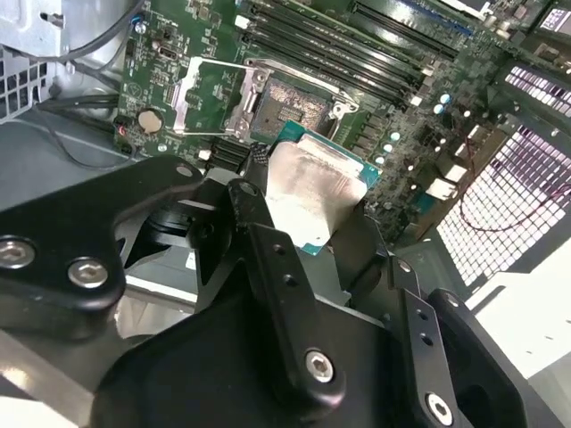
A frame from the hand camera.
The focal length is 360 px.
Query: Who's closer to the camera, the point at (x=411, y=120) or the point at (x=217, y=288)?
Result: The point at (x=217, y=288)
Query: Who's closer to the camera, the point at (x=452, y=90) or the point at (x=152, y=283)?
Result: The point at (x=152, y=283)
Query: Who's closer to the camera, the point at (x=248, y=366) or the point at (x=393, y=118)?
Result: The point at (x=248, y=366)
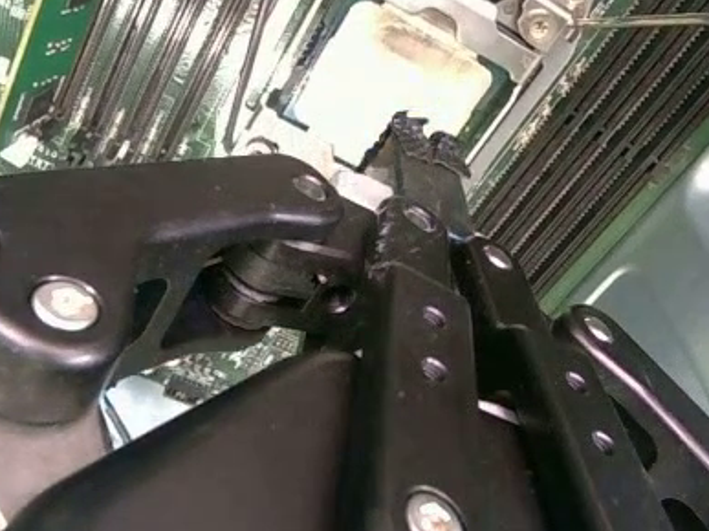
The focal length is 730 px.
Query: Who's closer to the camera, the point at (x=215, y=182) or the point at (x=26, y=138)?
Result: The point at (x=215, y=182)
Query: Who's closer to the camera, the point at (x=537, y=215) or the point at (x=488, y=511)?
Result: The point at (x=488, y=511)
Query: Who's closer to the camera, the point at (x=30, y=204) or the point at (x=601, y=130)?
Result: The point at (x=30, y=204)
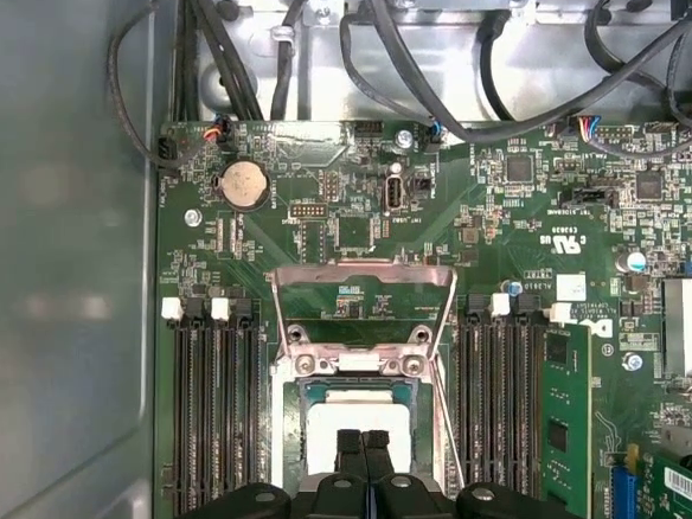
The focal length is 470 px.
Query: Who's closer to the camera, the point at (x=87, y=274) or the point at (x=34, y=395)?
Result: The point at (x=34, y=395)
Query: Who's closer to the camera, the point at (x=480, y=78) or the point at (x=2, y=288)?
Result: The point at (x=2, y=288)
